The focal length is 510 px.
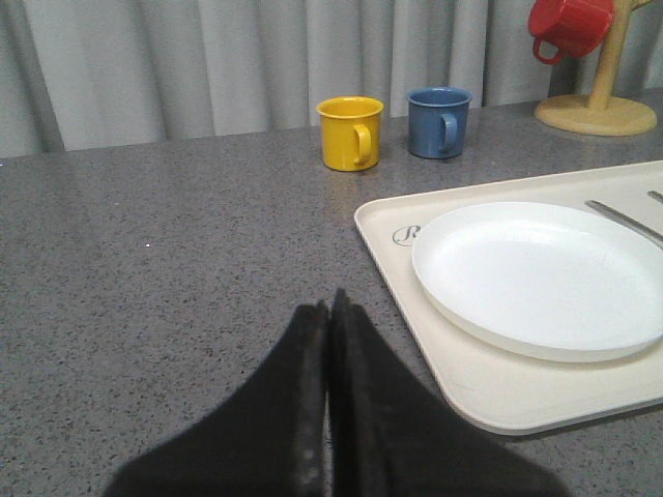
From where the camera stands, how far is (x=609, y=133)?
65.5 centimetres

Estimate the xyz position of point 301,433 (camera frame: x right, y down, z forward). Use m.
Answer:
(-0.004, 0.027, 0.065)

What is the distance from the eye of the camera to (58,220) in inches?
20.04

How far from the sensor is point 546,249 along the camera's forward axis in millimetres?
424

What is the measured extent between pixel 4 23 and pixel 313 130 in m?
0.396

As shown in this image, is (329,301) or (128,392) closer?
(128,392)

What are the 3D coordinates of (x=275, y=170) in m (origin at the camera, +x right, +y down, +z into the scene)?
(-0.068, -0.066, 0.604)

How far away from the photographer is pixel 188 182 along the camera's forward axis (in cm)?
57.9

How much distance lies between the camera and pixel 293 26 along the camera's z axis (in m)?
0.682

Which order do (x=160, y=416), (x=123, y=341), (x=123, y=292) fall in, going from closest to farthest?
(x=160, y=416), (x=123, y=341), (x=123, y=292)

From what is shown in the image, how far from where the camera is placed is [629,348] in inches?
12.11

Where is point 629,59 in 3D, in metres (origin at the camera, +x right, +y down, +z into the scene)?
(0.459, -0.257, 0.793)

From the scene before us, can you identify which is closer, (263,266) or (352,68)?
(263,266)

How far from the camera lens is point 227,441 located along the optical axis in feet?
0.204

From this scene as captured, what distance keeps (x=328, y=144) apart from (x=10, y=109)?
408 mm

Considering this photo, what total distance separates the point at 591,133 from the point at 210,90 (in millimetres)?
503

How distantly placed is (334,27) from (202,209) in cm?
33.1

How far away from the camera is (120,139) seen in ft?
2.259

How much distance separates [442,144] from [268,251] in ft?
0.882

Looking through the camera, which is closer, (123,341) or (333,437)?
(333,437)

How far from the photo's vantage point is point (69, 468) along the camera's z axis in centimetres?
26.6

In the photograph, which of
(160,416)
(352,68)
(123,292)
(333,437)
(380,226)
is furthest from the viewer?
(352,68)

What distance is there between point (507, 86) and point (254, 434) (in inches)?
31.69
